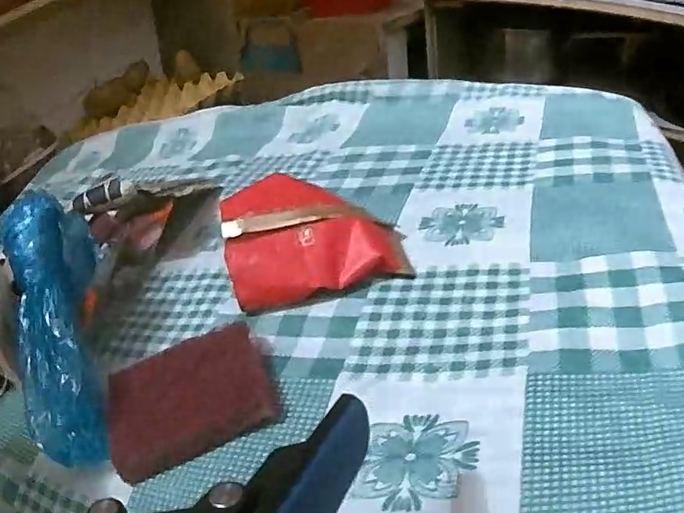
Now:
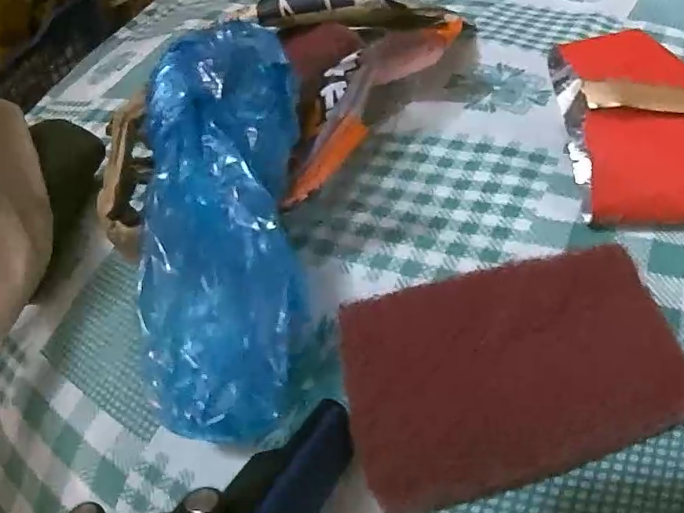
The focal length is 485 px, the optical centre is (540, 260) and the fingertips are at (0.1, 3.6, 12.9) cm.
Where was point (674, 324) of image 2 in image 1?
[280, 366]
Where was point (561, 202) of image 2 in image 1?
[236, 302]
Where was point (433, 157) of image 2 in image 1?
[176, 288]
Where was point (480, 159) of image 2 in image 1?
[200, 284]
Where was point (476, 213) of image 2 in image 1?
[189, 318]
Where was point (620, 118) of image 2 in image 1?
[246, 240]
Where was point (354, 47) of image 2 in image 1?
[115, 229]
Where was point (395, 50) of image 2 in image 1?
[146, 223]
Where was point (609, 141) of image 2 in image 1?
[239, 257]
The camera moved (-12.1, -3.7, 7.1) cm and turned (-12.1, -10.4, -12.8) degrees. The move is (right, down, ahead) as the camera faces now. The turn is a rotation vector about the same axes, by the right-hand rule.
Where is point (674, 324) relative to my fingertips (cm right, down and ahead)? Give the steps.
In image 1: (280, 366)
Lens distortion: too large to triangulate
Depth ~ 14.0 cm
Right of the camera = (x - centre x) * depth / focal length = (674 - 540) * 14.0 / 485 = 3.9 cm
Down from the camera = (y - centre y) * depth / focal length = (324 - 260) * 14.0 / 485 = 1.8 cm
From the fingertips = (right, down, depth) - fingertips = (3.9, 1.8, 14.0) - (0.1, 3.6, 12.9) = (3.8, -1.8, 1.1) cm
Between the fingers? maybe
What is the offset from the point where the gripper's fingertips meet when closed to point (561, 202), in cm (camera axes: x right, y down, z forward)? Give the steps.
In image 1: (236, 302)
Lens distortion: too large to triangulate
Depth ~ 16.9 cm
Right of the camera = (x - centre x) * depth / focal length = (561 - 540) * 16.9 / 485 = 0.7 cm
Down from the camera = (y - centre y) * depth / focal length = (202 - 260) * 16.9 / 485 = -2.0 cm
From the fingertips = (right, down, depth) - fingertips = (0.7, -2.0, 16.9) - (0.1, 3.6, 12.9) = (0.6, -5.6, 4.0) cm
Between the fingers? no
